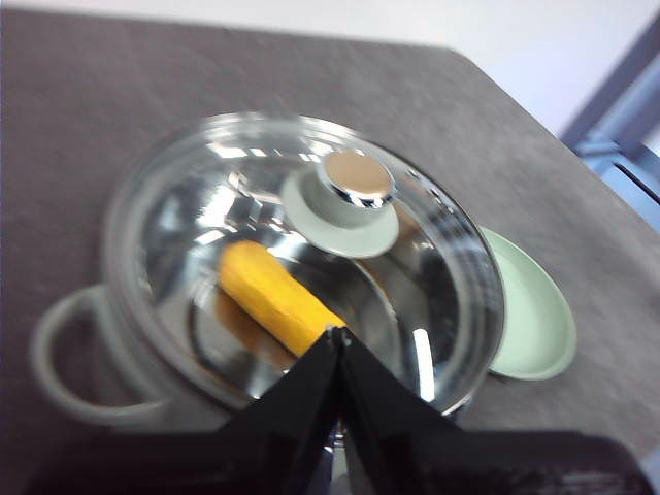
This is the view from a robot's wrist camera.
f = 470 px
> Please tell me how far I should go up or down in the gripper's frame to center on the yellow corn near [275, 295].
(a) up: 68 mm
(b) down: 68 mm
(b) down: 68 mm
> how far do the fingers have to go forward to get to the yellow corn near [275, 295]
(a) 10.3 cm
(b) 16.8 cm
(b) 16.8 cm
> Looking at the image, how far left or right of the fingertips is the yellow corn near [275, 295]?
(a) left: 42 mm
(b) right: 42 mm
(a) left: 42 mm
